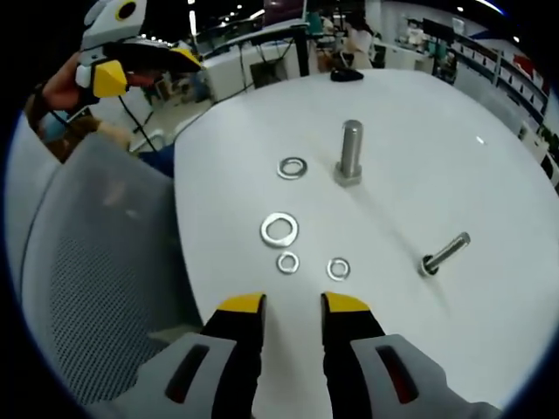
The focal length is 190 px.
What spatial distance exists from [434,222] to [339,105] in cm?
27.1

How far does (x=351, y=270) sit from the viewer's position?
0.457 feet

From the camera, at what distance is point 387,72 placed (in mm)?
476

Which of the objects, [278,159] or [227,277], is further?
[278,159]

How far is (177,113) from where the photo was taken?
270.7cm

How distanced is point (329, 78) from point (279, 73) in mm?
1966

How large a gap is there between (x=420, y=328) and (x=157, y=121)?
437.6 centimetres

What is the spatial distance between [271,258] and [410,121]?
1.093 ft

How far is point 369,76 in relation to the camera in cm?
42.7

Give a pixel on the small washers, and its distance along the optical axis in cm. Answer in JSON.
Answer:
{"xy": [287, 262], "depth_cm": 15.2}

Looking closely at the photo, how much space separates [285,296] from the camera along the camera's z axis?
13.6 centimetres

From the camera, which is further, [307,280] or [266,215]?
[266,215]

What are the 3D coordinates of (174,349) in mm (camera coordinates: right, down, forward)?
(-41, 51, 45)

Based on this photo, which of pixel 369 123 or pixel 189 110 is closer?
pixel 369 123

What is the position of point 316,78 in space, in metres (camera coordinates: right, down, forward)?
(0.086, -0.378, 0.419)

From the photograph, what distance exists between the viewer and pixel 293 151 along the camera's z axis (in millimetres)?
233

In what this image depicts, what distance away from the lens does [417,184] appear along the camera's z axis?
175 millimetres

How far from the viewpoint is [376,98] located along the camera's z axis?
31.7 centimetres
